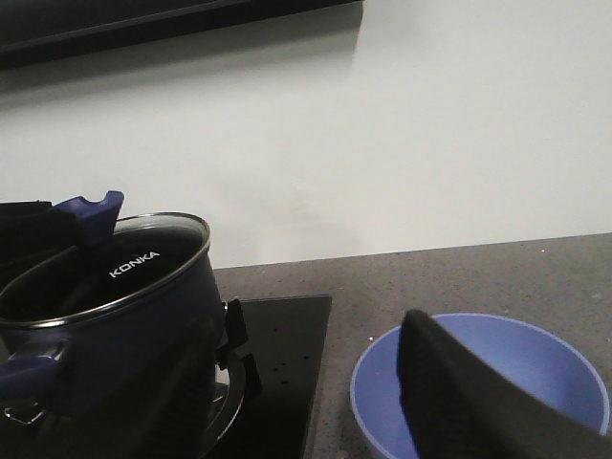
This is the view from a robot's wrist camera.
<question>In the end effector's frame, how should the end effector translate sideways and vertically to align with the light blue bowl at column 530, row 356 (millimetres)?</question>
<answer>Right: 158 millimetres; down: 137 millimetres.</answer>
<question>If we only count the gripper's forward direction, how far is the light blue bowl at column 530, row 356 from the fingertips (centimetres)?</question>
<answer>17.8 centimetres.</answer>
